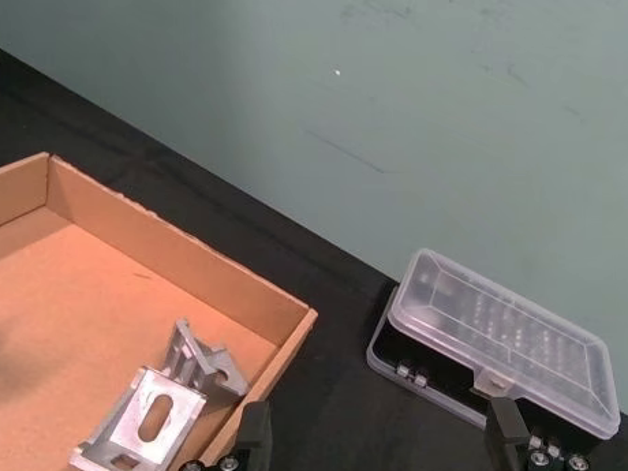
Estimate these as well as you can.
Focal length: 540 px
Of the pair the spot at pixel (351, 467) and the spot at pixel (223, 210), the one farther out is the spot at pixel (223, 210).
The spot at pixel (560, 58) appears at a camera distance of 54.9 centimetres.
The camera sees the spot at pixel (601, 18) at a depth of 51.8 centimetres.
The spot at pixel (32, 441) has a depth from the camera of 24.2 centimetres.
